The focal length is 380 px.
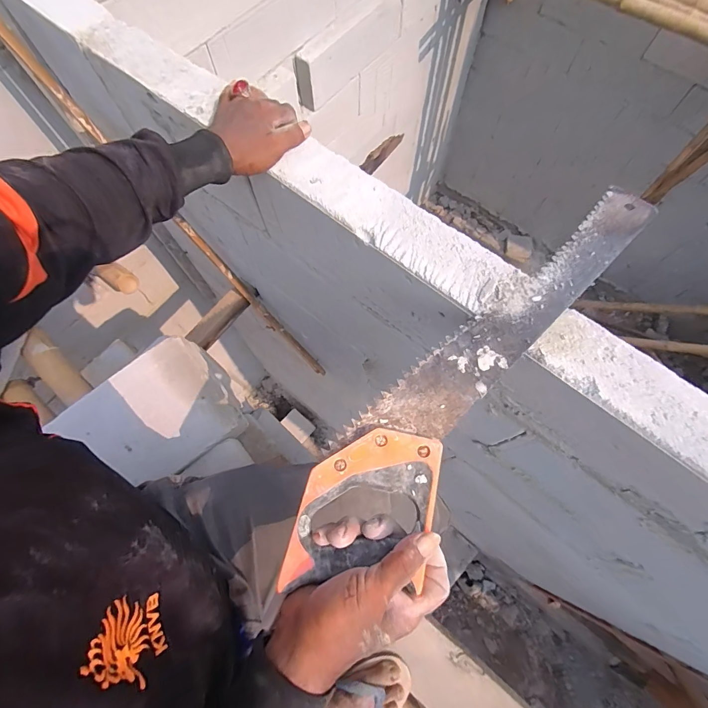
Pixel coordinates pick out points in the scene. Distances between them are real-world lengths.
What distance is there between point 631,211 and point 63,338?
1509 mm

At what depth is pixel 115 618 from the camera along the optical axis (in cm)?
23.7

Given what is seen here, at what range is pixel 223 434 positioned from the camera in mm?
618

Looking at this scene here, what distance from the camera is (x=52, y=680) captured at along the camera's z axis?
0.604ft

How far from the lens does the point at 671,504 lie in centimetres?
44.2

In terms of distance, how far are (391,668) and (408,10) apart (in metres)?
2.139

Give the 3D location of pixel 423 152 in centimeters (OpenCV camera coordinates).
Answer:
(47.6, -137.5, 261.5)

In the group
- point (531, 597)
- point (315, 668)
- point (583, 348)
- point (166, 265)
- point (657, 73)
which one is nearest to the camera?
point (315, 668)

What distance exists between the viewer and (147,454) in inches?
23.78

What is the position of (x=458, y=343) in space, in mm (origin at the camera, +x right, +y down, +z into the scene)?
(107, -11, 393)

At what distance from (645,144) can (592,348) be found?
237.6 centimetres

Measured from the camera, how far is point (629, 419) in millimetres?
372

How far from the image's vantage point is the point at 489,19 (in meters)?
2.002

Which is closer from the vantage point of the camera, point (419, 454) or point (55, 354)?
point (419, 454)

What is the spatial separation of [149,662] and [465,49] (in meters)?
2.753

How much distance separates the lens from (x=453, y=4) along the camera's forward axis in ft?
5.804

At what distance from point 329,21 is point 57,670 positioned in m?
1.762

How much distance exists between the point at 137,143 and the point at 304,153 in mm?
187

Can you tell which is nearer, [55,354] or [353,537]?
[353,537]

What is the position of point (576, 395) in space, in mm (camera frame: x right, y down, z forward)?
(228, 42, 394)

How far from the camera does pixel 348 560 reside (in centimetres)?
30.8

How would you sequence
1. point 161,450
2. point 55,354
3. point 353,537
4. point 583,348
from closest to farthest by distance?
point 353,537, point 583,348, point 161,450, point 55,354

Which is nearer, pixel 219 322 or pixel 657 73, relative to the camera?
pixel 219 322
